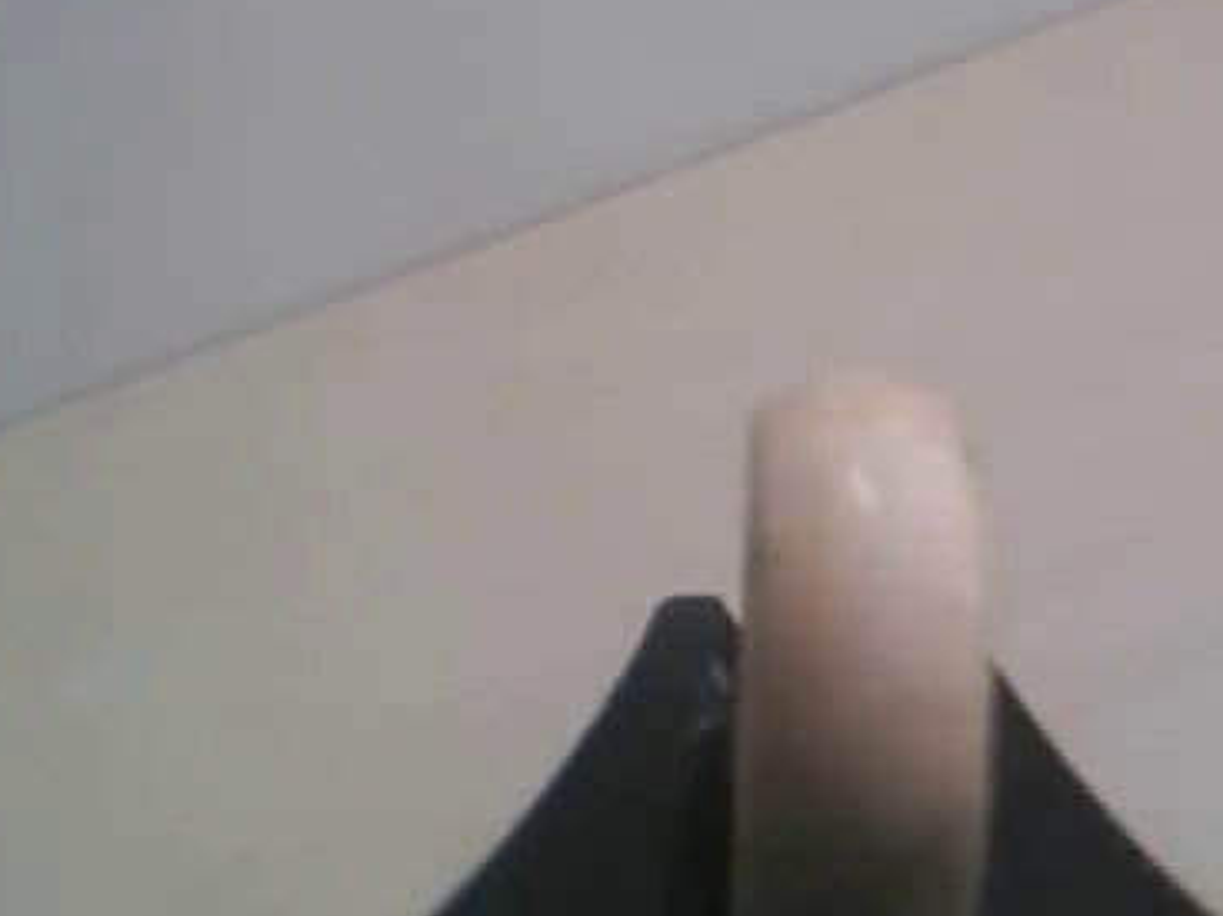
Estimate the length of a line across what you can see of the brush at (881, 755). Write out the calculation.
Actual size ≈ 1.3 cm
Opposite edges: (733, 751), (989, 758)
Size in pixels = √((989 − 733)² + (758 − 751)²) = 256 px
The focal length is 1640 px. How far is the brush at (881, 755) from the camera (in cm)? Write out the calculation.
Depth = focal length × actual size ÷ size in pixels = 1640 × 1.3 ÷ 256 = 8.3 cm
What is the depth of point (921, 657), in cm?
8.0
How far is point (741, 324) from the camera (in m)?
0.421
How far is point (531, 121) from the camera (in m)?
0.467
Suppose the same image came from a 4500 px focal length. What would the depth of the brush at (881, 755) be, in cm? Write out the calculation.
Depth = focal length × actual size ÷ size in pixels = 4500 × 1.3 ÷ 256 = 22.9 cm
